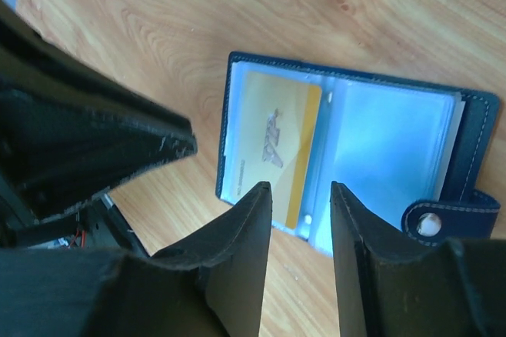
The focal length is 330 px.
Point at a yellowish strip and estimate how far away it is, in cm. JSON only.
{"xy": [314, 98], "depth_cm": 17.7}
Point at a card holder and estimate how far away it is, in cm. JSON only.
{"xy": [465, 209], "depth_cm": 13.2}
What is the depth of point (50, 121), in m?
0.136
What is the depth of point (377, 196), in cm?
16.3
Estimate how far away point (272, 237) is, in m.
0.220
